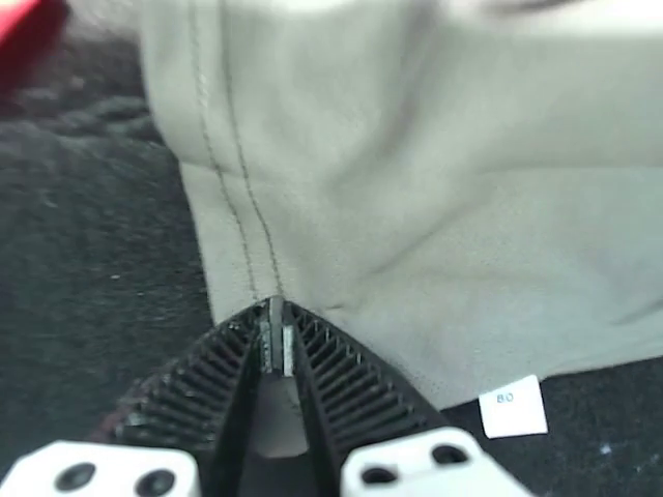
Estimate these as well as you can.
the small white label at (x=508, y=404)_width: 0.8 inches
direct distance the shirt at (x=414, y=207)–the small white label at (x=508, y=404): 3.1 inches
